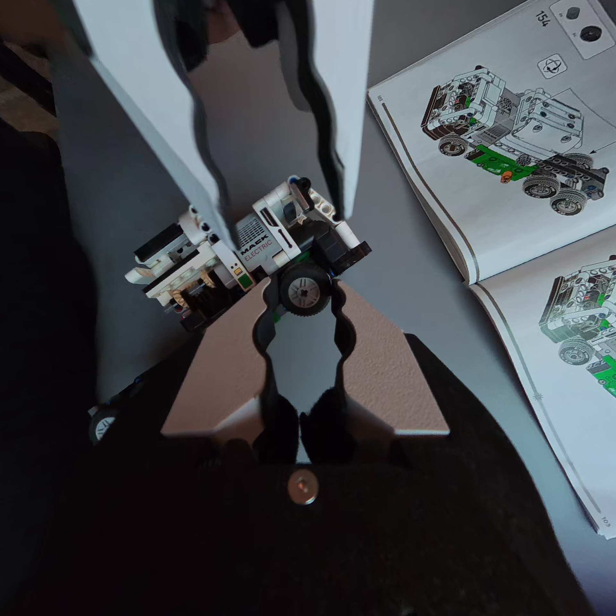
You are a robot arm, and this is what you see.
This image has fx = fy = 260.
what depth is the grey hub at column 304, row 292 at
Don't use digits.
fourteen centimetres
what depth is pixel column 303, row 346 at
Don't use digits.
twenty-two centimetres
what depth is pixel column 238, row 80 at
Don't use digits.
twenty-five centimetres
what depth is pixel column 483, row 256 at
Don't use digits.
nineteen centimetres
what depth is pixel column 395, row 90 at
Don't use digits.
twenty-two centimetres
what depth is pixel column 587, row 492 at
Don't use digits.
eighteen centimetres
